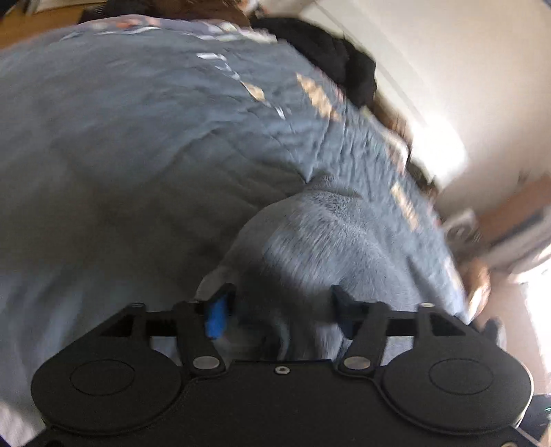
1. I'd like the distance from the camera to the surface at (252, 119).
About 0.35m.
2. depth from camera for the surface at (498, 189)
About 1.77m.
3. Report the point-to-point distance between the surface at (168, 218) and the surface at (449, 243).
About 2.31m.
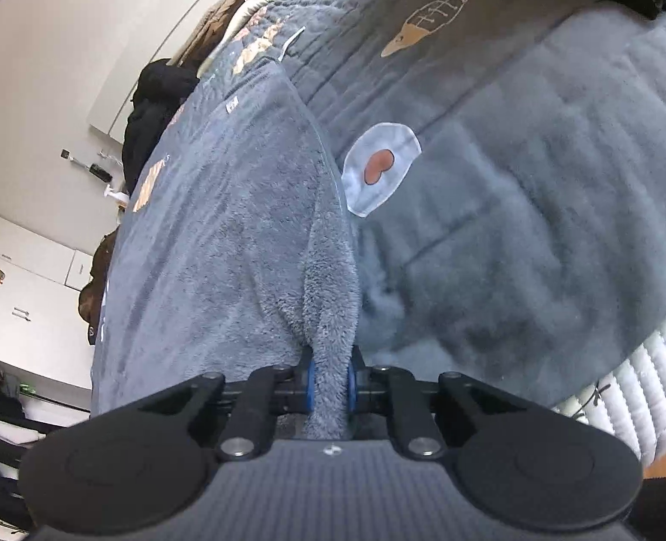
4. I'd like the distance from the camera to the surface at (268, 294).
About 0.18m.
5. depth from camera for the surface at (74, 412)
About 1.55m.
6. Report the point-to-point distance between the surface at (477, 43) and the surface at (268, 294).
About 0.22m.
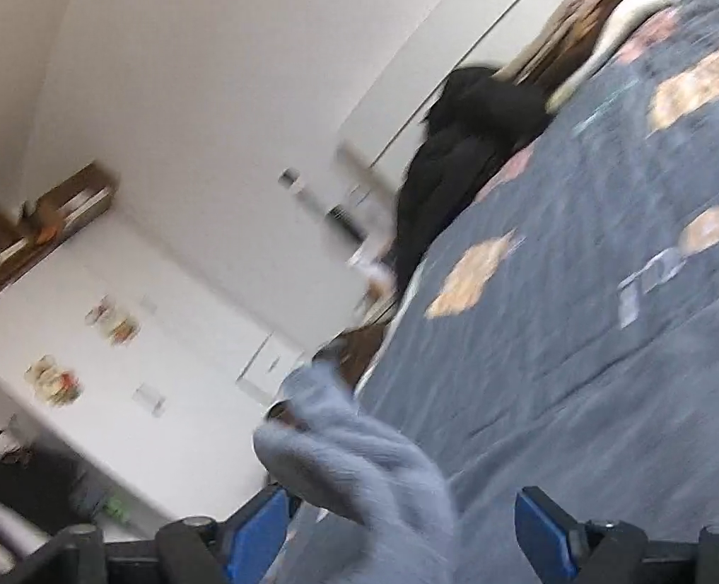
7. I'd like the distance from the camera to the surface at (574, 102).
About 1.18m.
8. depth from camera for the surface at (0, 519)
About 1.47m.
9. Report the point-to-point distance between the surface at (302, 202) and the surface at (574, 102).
About 1.33m.
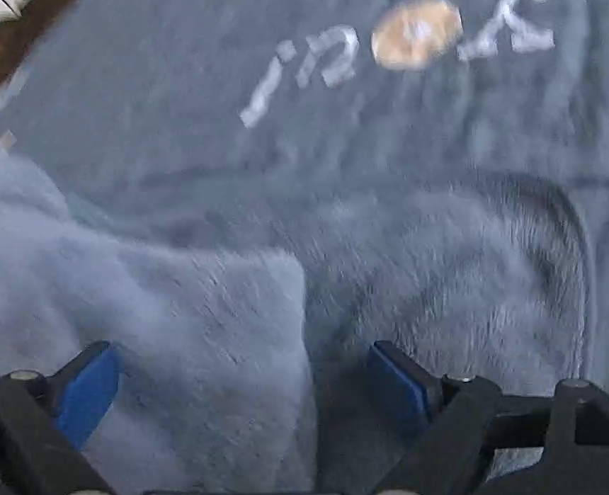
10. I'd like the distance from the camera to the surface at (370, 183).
About 0.24m.
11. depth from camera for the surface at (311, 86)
About 0.31m.
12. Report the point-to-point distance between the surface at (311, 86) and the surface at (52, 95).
About 0.45m.
